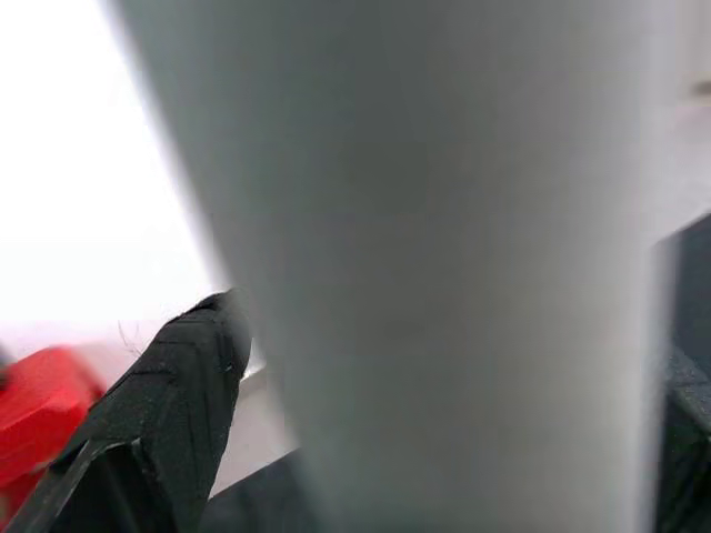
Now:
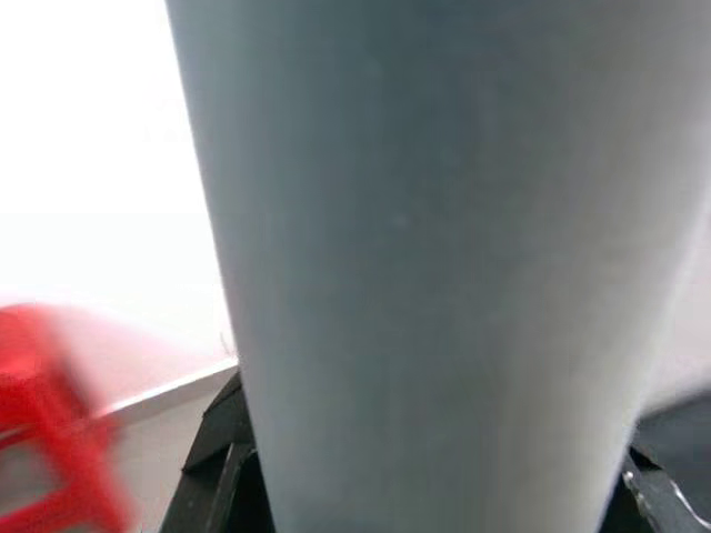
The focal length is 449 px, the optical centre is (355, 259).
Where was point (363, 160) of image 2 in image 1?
out of view
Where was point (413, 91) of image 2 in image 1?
out of view
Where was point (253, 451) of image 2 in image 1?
on the gripper
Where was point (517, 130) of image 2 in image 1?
out of view
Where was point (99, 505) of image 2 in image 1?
hidden
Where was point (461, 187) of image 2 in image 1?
out of view
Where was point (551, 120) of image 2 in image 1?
out of view
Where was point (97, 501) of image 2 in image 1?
hidden
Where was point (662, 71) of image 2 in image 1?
out of view
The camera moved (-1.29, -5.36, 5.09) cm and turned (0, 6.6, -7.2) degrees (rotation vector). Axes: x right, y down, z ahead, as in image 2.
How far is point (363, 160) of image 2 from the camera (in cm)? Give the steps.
In image 1: out of view, so can't triangulate
Estimated depth ≈ 4.3 cm
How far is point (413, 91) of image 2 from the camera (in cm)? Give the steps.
In image 1: out of view, so can't triangulate
Estimated depth ≈ 4.0 cm
